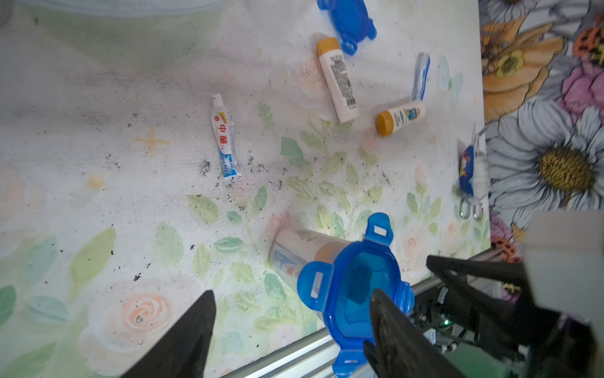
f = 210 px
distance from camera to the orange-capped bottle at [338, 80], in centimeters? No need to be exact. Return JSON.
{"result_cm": 33}

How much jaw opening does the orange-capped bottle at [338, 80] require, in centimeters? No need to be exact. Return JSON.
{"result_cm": 4}

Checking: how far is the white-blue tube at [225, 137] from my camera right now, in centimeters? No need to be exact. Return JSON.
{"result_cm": 25}

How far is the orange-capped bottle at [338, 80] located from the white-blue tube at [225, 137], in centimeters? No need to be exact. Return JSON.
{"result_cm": 19}

